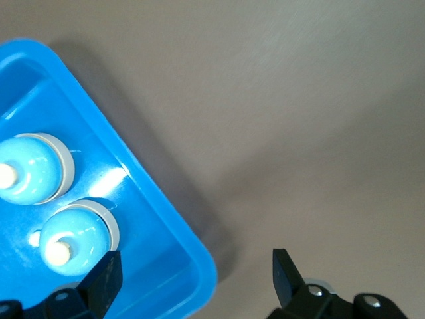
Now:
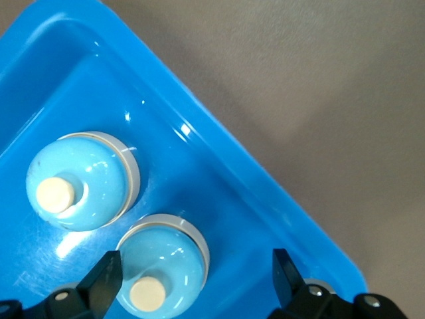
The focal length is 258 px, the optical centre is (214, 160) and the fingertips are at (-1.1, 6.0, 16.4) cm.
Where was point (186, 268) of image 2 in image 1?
[94, 241]
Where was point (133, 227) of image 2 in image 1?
[64, 207]
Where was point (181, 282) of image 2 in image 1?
[88, 250]
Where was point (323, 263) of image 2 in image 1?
[194, 259]
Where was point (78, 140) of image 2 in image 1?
[29, 140]
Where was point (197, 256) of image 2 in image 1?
[106, 235]
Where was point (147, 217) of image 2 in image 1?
[77, 201]
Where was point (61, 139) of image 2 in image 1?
[17, 137]
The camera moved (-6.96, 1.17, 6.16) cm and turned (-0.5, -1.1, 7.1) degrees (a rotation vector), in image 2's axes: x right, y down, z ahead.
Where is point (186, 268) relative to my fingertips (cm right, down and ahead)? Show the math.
Match in image 1: (94, 241)
Lens distortion: small
Corrected for the turn = (94, 241) rotated by (0.5, 1.1, -7.1) degrees = (111, 252)
Disparity in x = 111 - 186 = -75 px
Pixels from centre = 111 - 214 = -103 px
Depth = (focal length · move right - pixels from centre · move ahead) / disparity = (258 · (-6.96) - (-103) · 6.16) / (-75) = (-1795.68 - (-634.48)) / (-75) = -1161.2 / (-75) = 15.5 cm
Right of the camera = (x - centre x) · depth / focal length = (186 - 214) · 15.5 / 258 = -1.7 cm
Down from the camera = (y - centre y) · depth / focal length = (268 - 160) · 15.5 / 258 = 6.5 cm
Offset = (right, down, depth) - fingertips = (-1.7, 6.5, 15.5) - (-1.1, 6.0, 16.4) = (-0.6, 0.5, -0.9) cm
Between the fingers? yes
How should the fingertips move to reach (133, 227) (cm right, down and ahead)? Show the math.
Match in image 1: (64, 207)
Lens distortion: small
Corrected for the turn = (64, 207) rotated by (0.5, 1.1, -7.1) degrees = (78, 222)
Disparity in x = 78 - 133 = -55 px
Pixels from centre = 78 - 214 = -136 px
Depth = (focal length · move right - pixels from centre · move ahead) / disparity = (258 · (-6.96) - (-136) · 6.16) / (-55) = (-1795.68 - (-837.76)) / (-55) = -957.92 / (-55) = 17.4 cm
Right of the camera = (x - centre x) · depth / focal length = (133 - 214) · 17.4 / 258 = -5.5 cm
Down from the camera = (y - centre y) · depth / focal length = (227 - 160) · 17.4 / 258 = 4.5 cm
Offset = (right, down, depth) - fingertips = (-5.5, 4.5, 17.4) - (-1.1, 6.0, 16.4) = (-4.4, -1.5, 1.0) cm
Between the fingers? maybe
